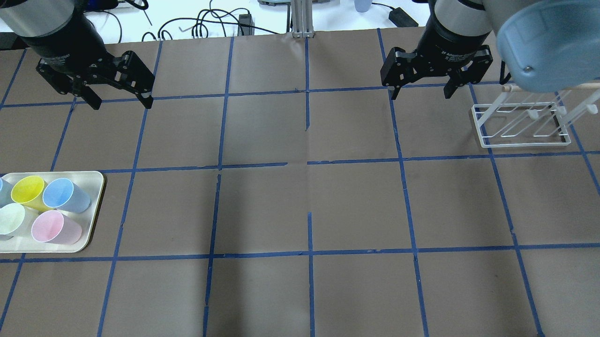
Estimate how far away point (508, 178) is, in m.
0.83
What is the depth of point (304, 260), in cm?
77.5
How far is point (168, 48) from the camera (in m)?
1.08
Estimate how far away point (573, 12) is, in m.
0.23
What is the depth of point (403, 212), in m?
0.81
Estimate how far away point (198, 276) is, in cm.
77.3
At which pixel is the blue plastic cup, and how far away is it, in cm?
(63, 193), 83.5 cm
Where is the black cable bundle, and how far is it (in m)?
(241, 18), 1.212 m
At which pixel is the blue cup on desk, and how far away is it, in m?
(362, 6), 1.188 m
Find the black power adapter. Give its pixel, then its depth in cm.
(400, 18), 114.7 cm
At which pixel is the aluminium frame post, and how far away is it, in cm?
(302, 10), 97.0 cm
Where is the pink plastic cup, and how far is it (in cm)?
(50, 225), 80.9 cm
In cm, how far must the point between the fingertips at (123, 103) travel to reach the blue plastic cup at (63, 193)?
46.0
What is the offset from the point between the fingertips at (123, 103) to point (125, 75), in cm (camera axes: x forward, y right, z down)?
-6.0, 3.5, -3.0
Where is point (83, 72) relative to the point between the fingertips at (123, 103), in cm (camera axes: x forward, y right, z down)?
-8.2, -1.2, -2.8
